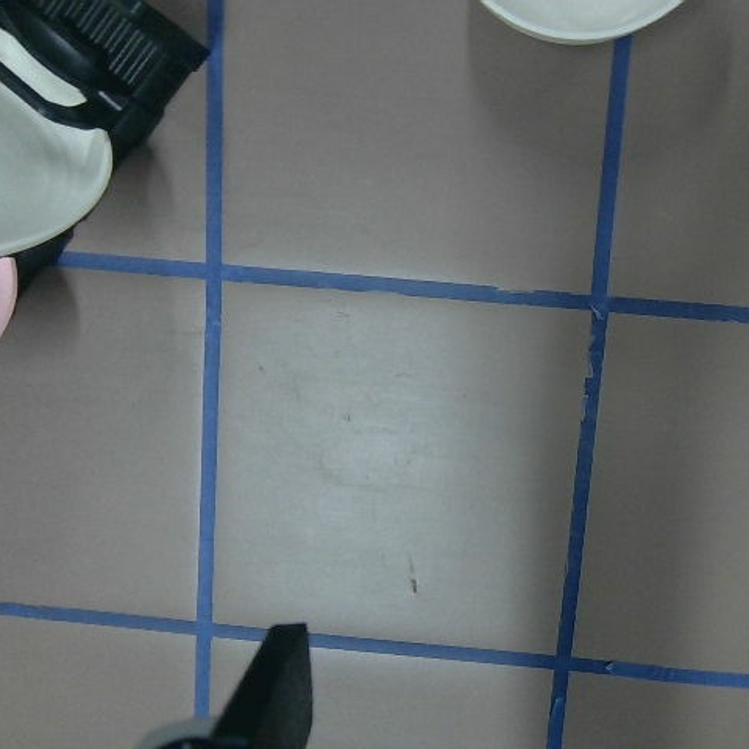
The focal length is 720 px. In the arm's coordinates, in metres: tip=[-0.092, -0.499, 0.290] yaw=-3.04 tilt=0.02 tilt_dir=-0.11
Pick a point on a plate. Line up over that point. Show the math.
Plate: pixel (38, 172)
Spot straight below the gripper: (505, 416)
Offset right in the image ~ -0.257 m
Offset up in the image ~ 0.150 m
Image right, in the arm's axes = (cos(yaw), sin(yaw)) = (cos(-3.04), sin(-3.04)) = (-0.995, -0.101)
Image up, in the arm's axes = (-sin(yaw), cos(yaw)) = (0.101, -0.995)
Move = offset right * image right + offset up * image up = -0.257 * (-0.995, -0.101) + 0.150 * (0.101, -0.995) = (0.271, -0.123) m
Goal = tip + move = (-0.092, -0.499) + (0.271, -0.123) = (0.179, -0.622) m
Distance to move = sqrt(0.271**2 + (-0.123)**2) = 0.298 m
Lined up already (within 0.02 m)? 0.298 >= 0.02, so no
